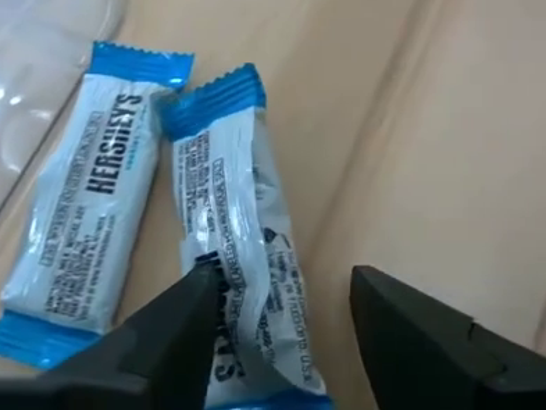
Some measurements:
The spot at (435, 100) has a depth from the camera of 0.126 meters.
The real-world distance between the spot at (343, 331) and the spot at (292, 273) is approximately 0.024 meters.
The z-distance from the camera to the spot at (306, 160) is 0.123 meters.
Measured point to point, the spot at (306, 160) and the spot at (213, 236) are 0.037 meters apart.
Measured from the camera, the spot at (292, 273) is 0.095 meters away.
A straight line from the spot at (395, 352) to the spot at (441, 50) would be 0.089 meters long.
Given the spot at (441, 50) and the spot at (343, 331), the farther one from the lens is the spot at (441, 50).
